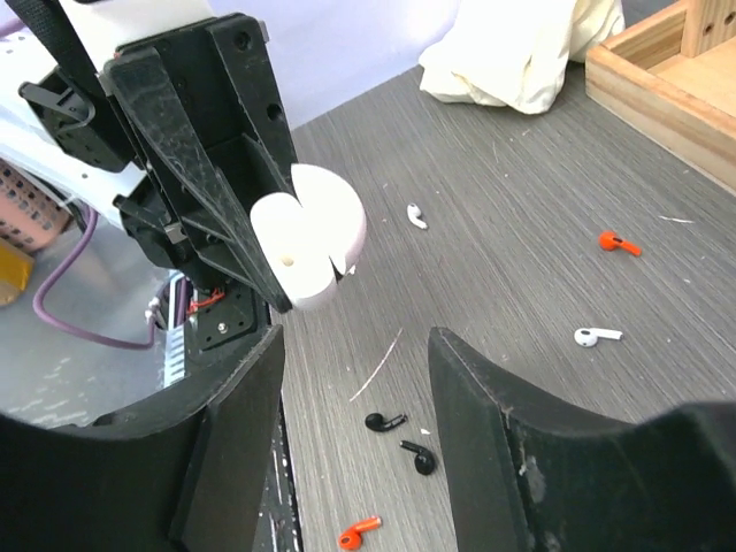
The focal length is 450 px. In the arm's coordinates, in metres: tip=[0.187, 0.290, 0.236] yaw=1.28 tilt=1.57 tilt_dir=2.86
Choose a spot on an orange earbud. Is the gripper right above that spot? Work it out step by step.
Orange earbud: pixel (610, 240)
Going straight down, the gripper lands at: (464, 500)
Error right in the image ≈ 0.150 m
Error up in the image ≈ 0.180 m
Image right, in the arm's axes = (cos(yaw), sin(yaw)) = (cos(1.28), sin(1.28)) = (0.287, 0.958)
Image up, in the arm's axes = (-sin(yaw), cos(yaw)) = (-0.958, 0.287)
Move = error right × image right + error up × image up = 0.150 × (0.287, 0.958) + 0.180 × (-0.958, 0.287) = (-0.129, 0.195) m
New position = tip + move = (0.187, 0.290) + (-0.129, 0.195) = (0.058, 0.485) m
Distance to move = √((-0.129)² + 0.195²) = 0.234 m
Lined up (within 0.02 m)? 0.234 ≥ 0.02, so no
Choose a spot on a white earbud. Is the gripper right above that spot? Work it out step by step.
White earbud: pixel (587, 336)
Going straight down, the gripper lands at: (464, 500)
Error right in the image ≈ 0.108 m
Error up in the image ≈ 0.101 m
Image right, in the arm's axes = (cos(yaw), sin(yaw)) = (cos(1.28), sin(1.28)) = (0.287, 0.958)
Image up, in the arm's axes = (-sin(yaw), cos(yaw)) = (-0.958, 0.287)
Move = error right × image right + error up × image up = 0.108 × (0.287, 0.958) + 0.101 × (-0.958, 0.287) = (-0.066, 0.132) m
New position = tip + move = (0.187, 0.290) + (-0.066, 0.132) = (0.121, 0.422) m
Distance to move = √((-0.066)² + 0.132²) = 0.148 m
Lined up (within 0.02 m)? 0.148 ≥ 0.02, so no
